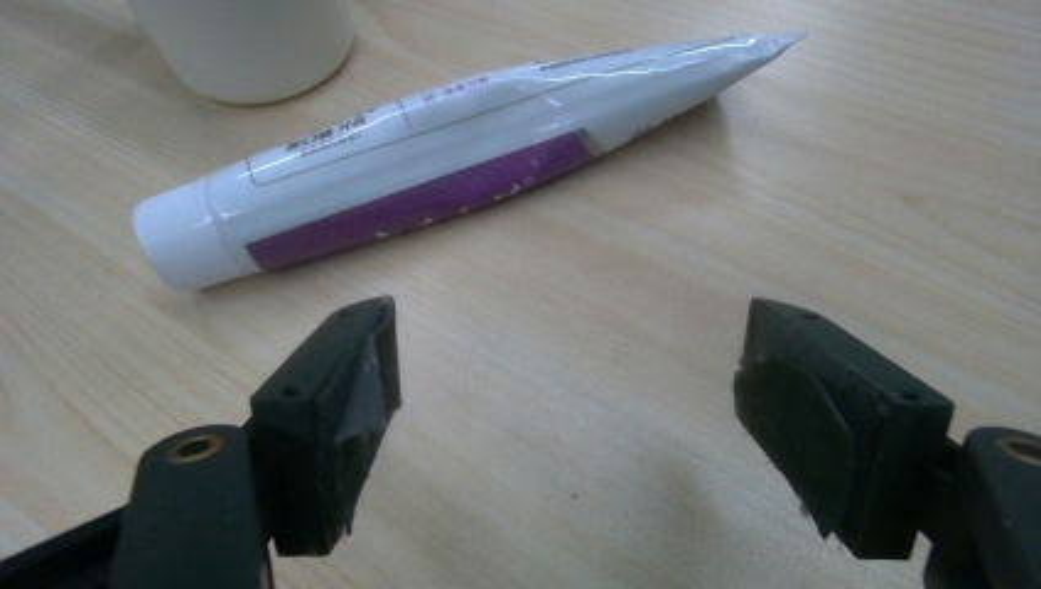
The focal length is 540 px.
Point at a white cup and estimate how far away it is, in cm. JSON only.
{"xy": [251, 50], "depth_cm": 17.8}
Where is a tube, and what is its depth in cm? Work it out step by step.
Location: (457, 146)
Opposite edges: (145, 251), (797, 34)
Size in the image = √((797 - 145)² + (251 - 34)²) = 687 px
Actual size ≈ 19.7 cm
Depth = focal length × actual size / size in the image = 540 × 19.7 / 687 = 15.5 cm
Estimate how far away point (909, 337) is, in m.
0.140
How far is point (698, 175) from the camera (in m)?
0.173
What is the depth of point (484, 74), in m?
0.157
